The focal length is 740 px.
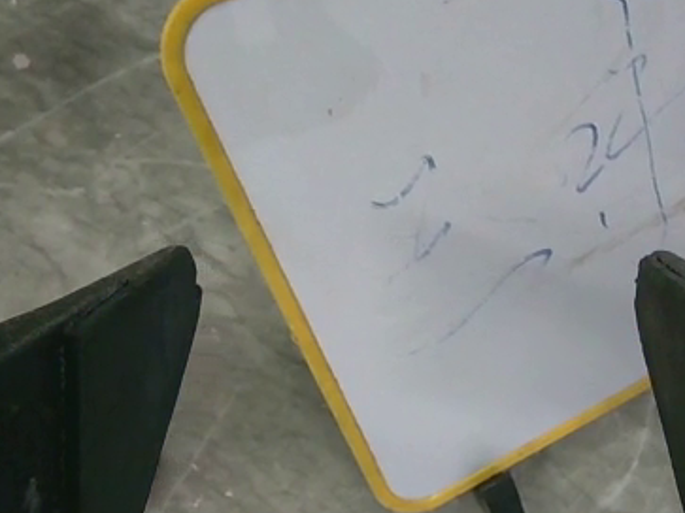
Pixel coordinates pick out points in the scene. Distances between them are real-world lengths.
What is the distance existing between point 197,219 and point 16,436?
25.0 centimetres

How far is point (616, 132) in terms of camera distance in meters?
0.248

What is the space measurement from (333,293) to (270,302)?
0.297ft

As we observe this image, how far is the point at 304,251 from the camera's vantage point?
0.238 metres

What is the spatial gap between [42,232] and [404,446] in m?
0.180

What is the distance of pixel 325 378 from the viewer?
26.3cm

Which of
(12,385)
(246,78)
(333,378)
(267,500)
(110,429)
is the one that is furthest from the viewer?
(267,500)

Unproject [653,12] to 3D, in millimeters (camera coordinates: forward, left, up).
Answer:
(231, -104, 82)

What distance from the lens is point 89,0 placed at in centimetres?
34.6

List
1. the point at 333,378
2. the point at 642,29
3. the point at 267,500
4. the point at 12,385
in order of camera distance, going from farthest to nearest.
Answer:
1. the point at 267,500
2. the point at 333,378
3. the point at 642,29
4. the point at 12,385

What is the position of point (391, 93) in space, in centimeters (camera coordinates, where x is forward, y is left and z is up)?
(22.3, -1.5, 5.0)

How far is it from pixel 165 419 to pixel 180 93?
102mm

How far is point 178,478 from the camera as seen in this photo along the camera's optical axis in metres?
0.328

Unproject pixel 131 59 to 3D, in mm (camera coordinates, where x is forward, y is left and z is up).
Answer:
(344, 95, 90)

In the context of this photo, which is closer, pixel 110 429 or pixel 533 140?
pixel 110 429

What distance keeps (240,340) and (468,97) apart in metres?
0.158

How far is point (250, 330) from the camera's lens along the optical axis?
33.3cm

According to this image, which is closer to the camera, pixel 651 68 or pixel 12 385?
pixel 12 385

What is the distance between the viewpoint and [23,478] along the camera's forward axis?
94 millimetres

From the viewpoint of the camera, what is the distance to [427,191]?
0.788 ft

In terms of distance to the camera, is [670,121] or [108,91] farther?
[108,91]

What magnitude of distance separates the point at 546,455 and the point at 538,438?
0.032 meters

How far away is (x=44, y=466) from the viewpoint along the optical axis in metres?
0.098
